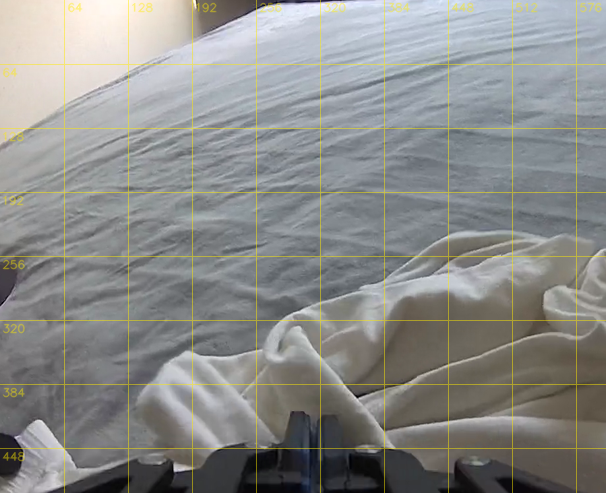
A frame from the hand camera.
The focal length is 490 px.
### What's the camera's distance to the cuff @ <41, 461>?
171 mm.

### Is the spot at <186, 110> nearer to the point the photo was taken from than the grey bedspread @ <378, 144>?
Nope.

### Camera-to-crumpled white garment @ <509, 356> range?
159 mm.

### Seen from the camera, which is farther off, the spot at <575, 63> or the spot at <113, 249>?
The spot at <575, 63>.

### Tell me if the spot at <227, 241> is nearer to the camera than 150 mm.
Nope.

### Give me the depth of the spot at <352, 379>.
178 mm.

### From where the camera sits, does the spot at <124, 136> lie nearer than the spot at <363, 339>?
Nope.

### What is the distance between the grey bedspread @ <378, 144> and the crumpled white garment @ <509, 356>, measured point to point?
278 mm.

